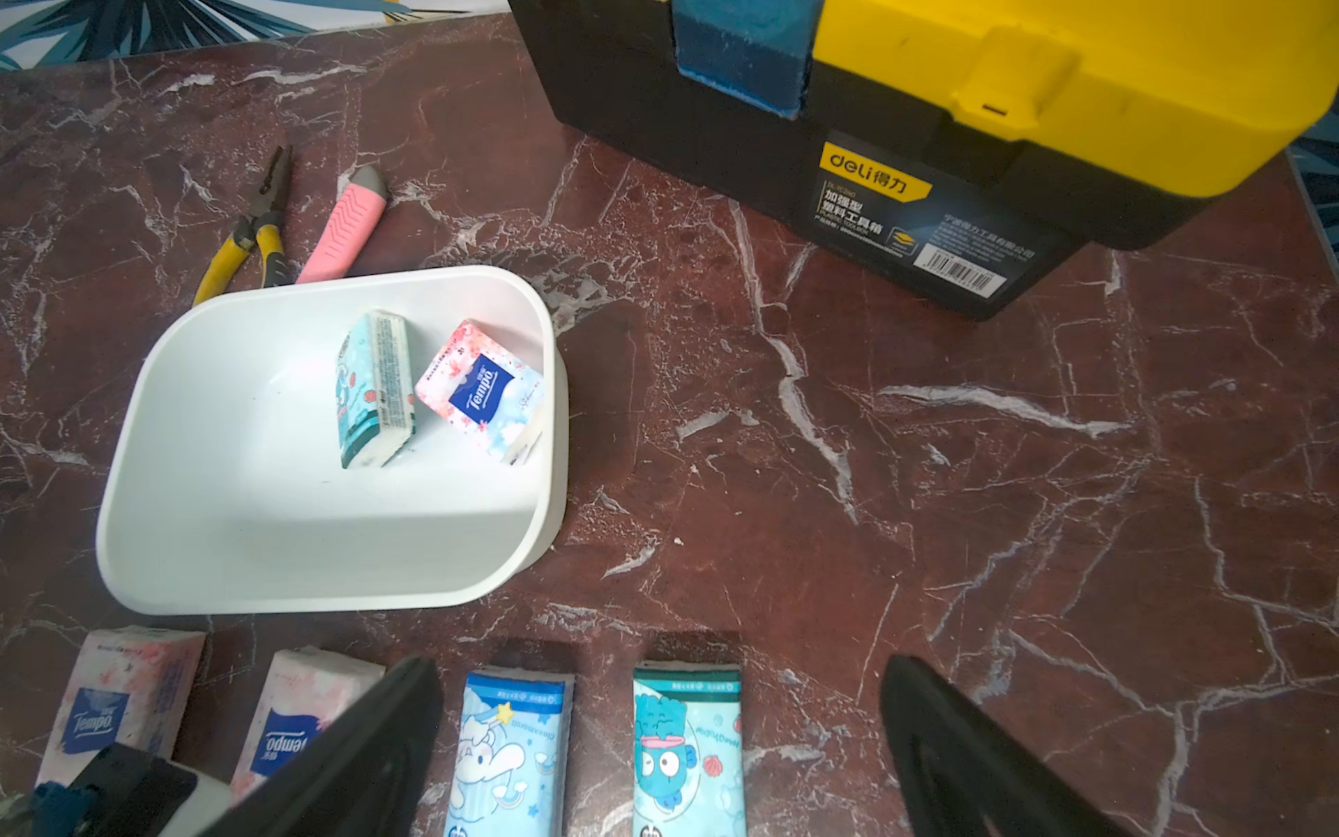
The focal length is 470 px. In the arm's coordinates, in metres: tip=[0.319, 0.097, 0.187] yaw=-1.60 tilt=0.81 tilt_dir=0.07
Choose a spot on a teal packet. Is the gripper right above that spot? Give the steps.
Teal packet: at (685, 713)
Going straight down, the gripper lands at: (694, 623)
Gap right in the image ~ -0.004 m
Gap up in the image ~ -0.035 m
Image right, in the arm's axes = (cos(yaw), sin(yaw)) = (cos(-1.60), sin(-1.60)) = (-0.029, -1.000)
Image up, in the arm's axes = (-sin(yaw), cos(yaw)) = (1.000, -0.029)
Move = gap right * image right + gap up * image up = -0.004 * (-0.029, -1.000) + (-0.035) * (1.000, -0.029) = (-0.035, 0.005) m
Goal = tip + move = (0.319, 0.097) + (-0.035, 0.005) = (0.284, 0.102) m
Distance to move = sqrt((-0.035)**2 + 0.005**2) = 0.035 m
Lined up (within 0.02 m)? 0.035 >= 0.02, so no
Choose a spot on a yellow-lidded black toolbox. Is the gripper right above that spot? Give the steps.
Yellow-lidded black toolbox: at (959, 137)
Going straight down, the gripper lands at: (694, 623)
Gap right in the image ~ 0.110 m
Gap up in the image ~ 0.170 m
Image right, in the arm's axes = (cos(yaw), sin(yaw)) = (cos(-1.60), sin(-1.60)) = (-0.029, -1.000)
Image up, in the arm's axes = (-sin(yaw), cos(yaw)) = (1.000, -0.029)
Move = gap right * image right + gap up * image up = 0.110 * (-0.029, -1.000) + 0.170 * (1.000, -0.029) = (0.167, -0.115) m
Goal = tip + move = (0.319, 0.097) + (0.167, -0.115) = (0.486, -0.018) m
Distance to move = sqrt(0.167**2 + (-0.115)**2) = 0.203 m
Lined up (within 0.02 m)? 0.203 >= 0.02, so no
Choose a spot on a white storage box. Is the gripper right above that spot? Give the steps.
White storage box: at (239, 524)
Going straight down, the gripper lands at: (694, 623)
Gap right in the image ~ -0.290 m
Gap up in the image ~ 0.051 m
Image right, in the arm's axes = (cos(yaw), sin(yaw)) = (cos(-1.60), sin(-1.60)) = (-0.029, -1.000)
Image up, in the arm's axes = (-sin(yaw), cos(yaw)) = (1.000, -0.029)
Move = gap right * image right + gap up * image up = -0.290 * (-0.029, -1.000) + 0.051 * (1.000, -0.029) = (0.059, 0.289) m
Goal = tip + move = (0.319, 0.097) + (0.059, 0.289) = (0.378, 0.386) m
Distance to move = sqrt(0.059**2 + 0.289**2) = 0.295 m
Lined up (within 0.02 m)? 0.295 >= 0.02, so no
